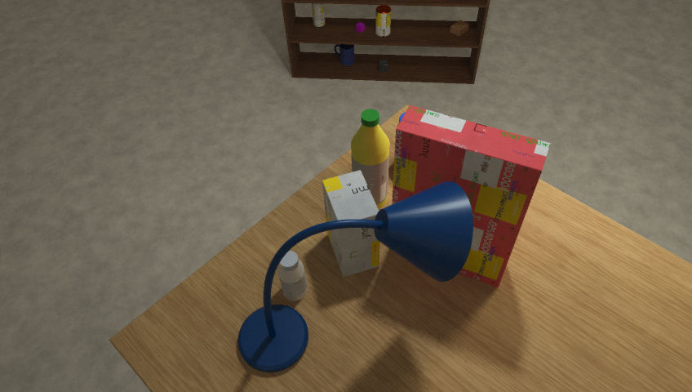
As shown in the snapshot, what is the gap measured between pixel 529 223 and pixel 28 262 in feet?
5.737

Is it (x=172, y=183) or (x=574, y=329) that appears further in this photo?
(x=172, y=183)

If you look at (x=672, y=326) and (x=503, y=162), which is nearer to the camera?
(x=503, y=162)

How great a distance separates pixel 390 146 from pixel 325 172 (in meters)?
0.153

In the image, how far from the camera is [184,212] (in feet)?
6.594

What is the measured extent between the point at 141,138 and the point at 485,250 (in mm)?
1851

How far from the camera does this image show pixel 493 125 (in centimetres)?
225.2

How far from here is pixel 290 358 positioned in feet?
2.642

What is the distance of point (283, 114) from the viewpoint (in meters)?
2.342

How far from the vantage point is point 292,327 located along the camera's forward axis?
839 millimetres

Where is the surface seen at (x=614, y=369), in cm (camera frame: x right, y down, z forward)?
(40.6, 26.2, 79.5)

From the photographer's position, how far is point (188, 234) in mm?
1943

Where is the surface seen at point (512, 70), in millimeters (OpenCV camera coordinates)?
(782, -590, 2481)

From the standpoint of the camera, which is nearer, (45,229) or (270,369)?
(270,369)

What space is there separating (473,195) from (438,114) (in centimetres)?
12.5

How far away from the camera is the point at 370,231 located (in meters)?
0.834

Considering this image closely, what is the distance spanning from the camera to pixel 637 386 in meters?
0.778
